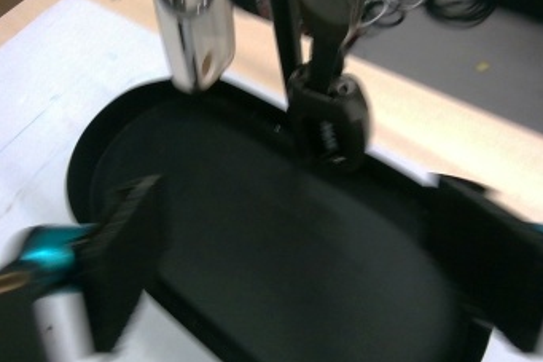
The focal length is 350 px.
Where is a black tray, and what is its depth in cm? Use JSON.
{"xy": [303, 283], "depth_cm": 22.2}
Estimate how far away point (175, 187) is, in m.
0.27
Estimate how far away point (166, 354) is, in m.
0.21
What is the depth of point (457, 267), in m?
0.08
